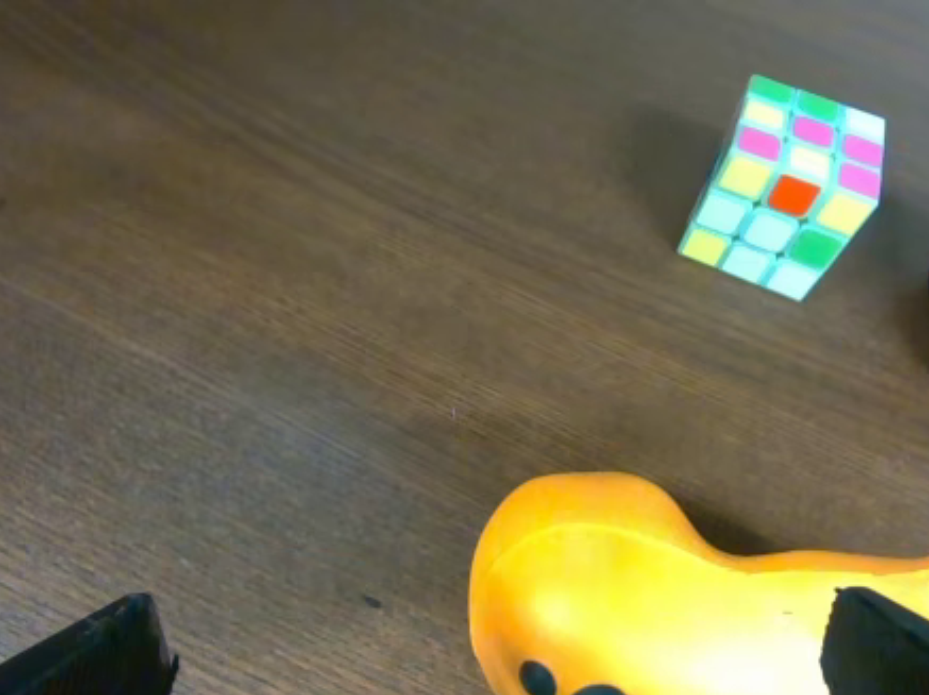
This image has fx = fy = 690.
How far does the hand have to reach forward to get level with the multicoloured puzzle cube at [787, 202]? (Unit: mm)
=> 189 mm
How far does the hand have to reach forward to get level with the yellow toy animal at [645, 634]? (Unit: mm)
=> 38 mm
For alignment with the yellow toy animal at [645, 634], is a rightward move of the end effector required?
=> Yes
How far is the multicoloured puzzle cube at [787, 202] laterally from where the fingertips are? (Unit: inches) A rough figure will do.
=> Right by 4 in
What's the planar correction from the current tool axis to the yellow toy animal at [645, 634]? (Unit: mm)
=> Right by 31 mm / down by 41 mm
